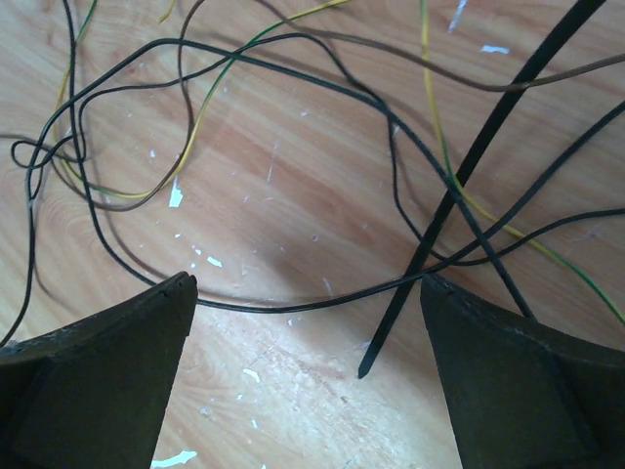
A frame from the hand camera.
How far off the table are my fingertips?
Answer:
2.2 cm
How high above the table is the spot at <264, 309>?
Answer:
0.0 cm
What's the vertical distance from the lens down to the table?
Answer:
16.0 cm
